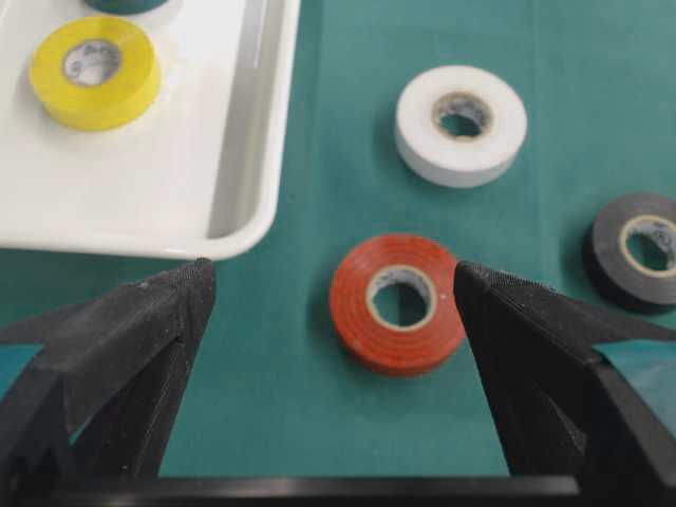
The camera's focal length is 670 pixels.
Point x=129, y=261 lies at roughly 37.5 cm from the camera.
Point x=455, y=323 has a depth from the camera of 34.3 cm.
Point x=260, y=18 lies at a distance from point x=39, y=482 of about 41.1 cm.
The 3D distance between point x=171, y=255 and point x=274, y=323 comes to 6.8 cm.
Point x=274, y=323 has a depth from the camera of 36.3 cm.
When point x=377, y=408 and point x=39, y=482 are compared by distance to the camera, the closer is point x=39, y=482.
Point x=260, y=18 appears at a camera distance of 45.2 cm.
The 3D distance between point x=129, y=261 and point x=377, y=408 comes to 15.9 cm.
